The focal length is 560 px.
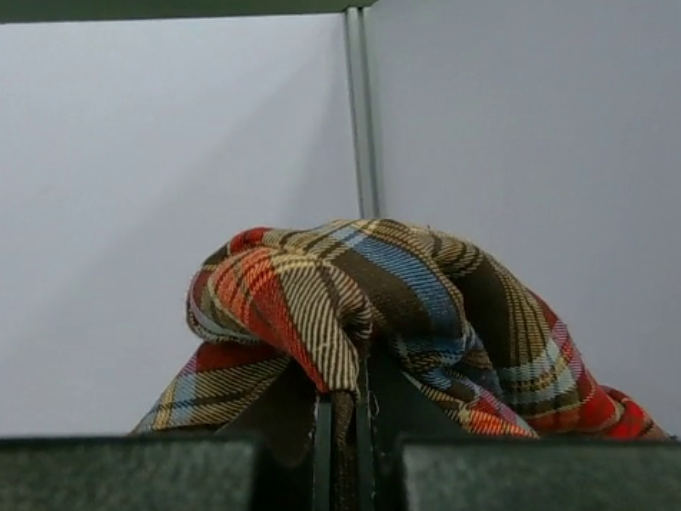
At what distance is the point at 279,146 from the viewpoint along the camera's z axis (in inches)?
29.63

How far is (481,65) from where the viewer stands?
22.33 inches

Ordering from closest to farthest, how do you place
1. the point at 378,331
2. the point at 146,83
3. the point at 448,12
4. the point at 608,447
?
1. the point at 608,447
2. the point at 378,331
3. the point at 448,12
4. the point at 146,83

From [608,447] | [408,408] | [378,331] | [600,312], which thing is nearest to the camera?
[608,447]

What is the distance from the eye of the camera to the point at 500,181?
56.3 cm

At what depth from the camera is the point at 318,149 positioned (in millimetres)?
776

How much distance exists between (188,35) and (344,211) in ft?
0.996

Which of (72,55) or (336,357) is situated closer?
(336,357)

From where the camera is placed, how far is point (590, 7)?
1.449 ft

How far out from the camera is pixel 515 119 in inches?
21.00

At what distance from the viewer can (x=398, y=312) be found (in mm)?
124

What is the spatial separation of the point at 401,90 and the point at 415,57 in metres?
0.048

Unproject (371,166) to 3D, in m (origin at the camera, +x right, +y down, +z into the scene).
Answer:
(0.044, -0.125, 0.792)

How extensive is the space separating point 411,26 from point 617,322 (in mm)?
421

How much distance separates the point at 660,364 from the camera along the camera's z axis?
1.373 feet

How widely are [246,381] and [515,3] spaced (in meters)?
0.500

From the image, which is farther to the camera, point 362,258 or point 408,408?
point 362,258

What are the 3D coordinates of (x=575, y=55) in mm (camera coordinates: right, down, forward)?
(195, -166, 460)

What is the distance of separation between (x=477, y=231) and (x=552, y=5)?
9.12 inches

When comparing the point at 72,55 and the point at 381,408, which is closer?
the point at 381,408

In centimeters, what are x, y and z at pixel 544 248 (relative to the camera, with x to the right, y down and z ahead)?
(19.0, -0.7, 51.8)

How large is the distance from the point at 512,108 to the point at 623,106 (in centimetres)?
12.4

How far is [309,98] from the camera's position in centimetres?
76.5
